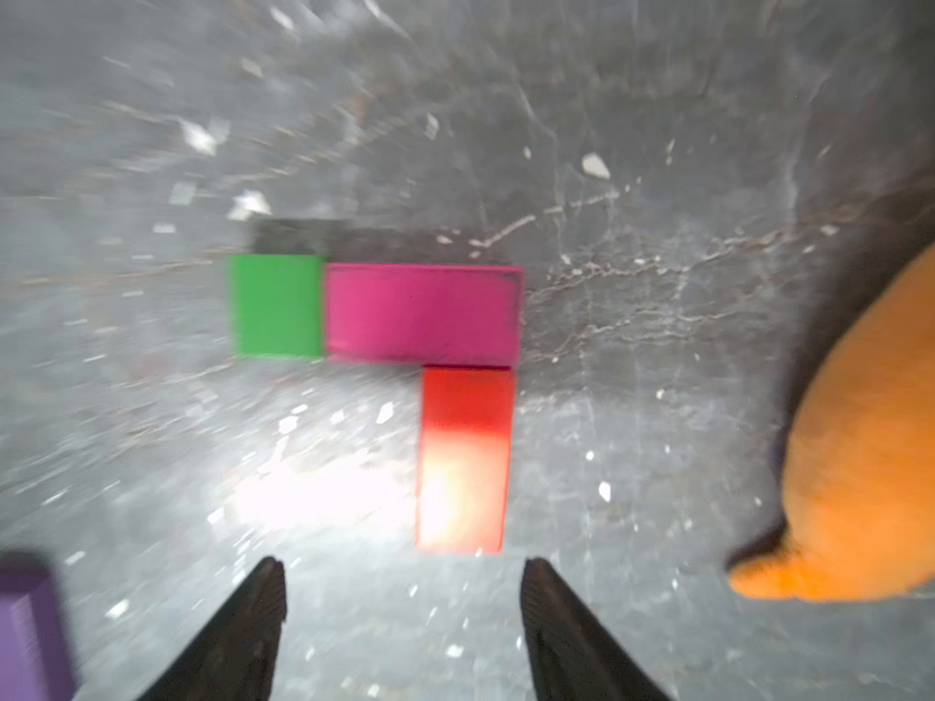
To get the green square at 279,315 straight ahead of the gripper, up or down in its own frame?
up
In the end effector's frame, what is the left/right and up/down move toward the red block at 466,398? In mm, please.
right by 16, then up by 20
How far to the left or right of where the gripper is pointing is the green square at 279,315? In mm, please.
left by 42
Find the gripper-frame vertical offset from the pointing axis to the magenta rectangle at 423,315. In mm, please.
up by 44
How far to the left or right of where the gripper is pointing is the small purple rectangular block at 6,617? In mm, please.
left by 158
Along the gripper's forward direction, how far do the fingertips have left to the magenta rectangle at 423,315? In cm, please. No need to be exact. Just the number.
5
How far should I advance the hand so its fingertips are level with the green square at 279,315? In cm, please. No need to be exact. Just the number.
5
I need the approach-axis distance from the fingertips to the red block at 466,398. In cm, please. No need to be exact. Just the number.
4
